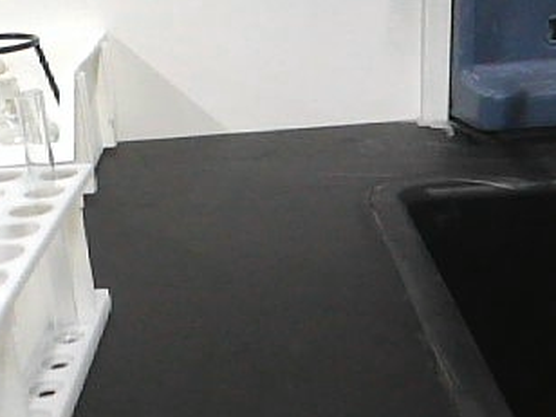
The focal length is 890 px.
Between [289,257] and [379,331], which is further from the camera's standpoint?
[289,257]

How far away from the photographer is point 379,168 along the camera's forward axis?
0.795 metres

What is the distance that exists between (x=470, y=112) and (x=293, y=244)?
0.286 m

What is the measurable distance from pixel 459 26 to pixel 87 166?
47.2 centimetres

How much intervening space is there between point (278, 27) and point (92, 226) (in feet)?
1.011

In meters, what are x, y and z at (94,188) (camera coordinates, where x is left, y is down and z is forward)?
(0.158, -0.017, 0.768)

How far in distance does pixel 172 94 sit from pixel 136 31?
0.236 ft

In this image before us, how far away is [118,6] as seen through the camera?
884 mm

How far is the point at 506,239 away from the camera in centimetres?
74.8

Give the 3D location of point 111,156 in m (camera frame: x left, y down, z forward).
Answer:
(0.164, -0.051, 0.877)

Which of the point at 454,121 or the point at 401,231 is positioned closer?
the point at 401,231

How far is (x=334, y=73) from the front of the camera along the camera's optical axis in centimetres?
91.6

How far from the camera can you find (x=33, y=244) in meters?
0.420

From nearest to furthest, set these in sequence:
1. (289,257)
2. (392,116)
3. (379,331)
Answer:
(379,331)
(289,257)
(392,116)

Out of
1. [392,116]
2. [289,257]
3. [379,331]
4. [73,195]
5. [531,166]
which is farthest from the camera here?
[392,116]

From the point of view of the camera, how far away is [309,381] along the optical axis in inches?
18.77

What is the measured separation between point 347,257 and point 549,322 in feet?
0.793

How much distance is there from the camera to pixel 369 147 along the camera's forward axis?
851 mm

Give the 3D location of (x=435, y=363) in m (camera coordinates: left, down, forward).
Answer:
(-0.086, 0.085, 0.488)

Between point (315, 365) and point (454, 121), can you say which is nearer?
point (315, 365)

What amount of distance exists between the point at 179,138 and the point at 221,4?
0.140 meters

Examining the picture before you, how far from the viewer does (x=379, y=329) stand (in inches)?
20.72

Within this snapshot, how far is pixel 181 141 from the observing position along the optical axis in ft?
2.983
